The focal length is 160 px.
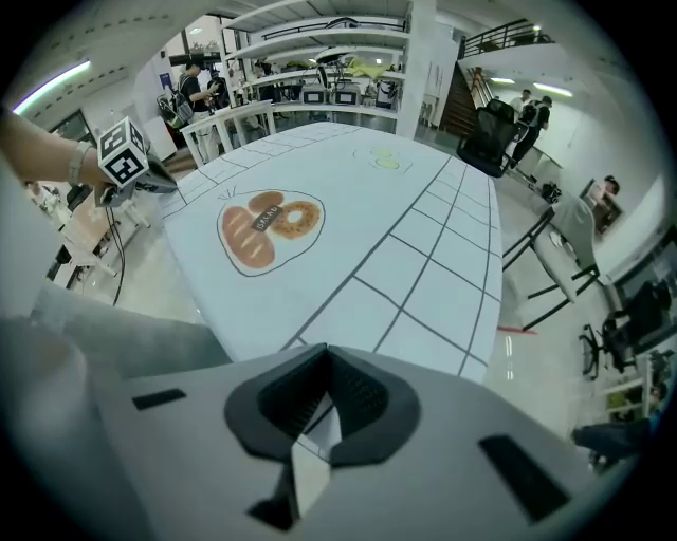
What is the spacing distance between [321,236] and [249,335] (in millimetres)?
111

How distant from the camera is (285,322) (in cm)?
11.4

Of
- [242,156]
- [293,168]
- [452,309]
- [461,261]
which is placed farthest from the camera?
[242,156]

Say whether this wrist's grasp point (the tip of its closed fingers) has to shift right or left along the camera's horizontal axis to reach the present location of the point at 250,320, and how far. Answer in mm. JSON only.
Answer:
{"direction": "left", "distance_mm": 54}

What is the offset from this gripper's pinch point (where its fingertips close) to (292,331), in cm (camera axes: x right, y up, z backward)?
(-1.9, 0.8, -0.4)

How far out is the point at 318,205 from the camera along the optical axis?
18.8 cm

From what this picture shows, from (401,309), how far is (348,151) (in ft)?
1.10

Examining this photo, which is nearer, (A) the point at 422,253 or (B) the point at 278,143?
(A) the point at 422,253

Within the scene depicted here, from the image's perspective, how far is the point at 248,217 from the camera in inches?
7.12

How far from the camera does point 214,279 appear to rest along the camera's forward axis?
0.440 ft

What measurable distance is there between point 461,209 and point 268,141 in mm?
487

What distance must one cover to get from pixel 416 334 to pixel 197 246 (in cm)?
24.0

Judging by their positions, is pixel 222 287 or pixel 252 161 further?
pixel 252 161

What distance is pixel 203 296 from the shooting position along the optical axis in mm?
125

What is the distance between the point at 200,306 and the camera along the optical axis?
0.12m

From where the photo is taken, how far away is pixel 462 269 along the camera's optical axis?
0.438ft

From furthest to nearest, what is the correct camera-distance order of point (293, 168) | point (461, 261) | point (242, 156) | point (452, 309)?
1. point (242, 156)
2. point (293, 168)
3. point (461, 261)
4. point (452, 309)

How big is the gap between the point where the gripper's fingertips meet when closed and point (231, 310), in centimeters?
7.7

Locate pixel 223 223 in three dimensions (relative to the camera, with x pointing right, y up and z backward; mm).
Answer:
(-132, 58, -177)

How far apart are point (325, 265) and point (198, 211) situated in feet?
0.72

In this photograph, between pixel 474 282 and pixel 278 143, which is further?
pixel 278 143

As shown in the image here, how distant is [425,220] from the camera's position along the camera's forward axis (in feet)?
0.57

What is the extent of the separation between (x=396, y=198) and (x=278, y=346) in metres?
0.22

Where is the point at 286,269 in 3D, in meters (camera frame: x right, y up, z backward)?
(-0.038, -0.001, -0.139)

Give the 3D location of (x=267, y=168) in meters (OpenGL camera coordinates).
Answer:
(-0.113, 0.186, -0.255)

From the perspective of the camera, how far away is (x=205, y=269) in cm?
14.0
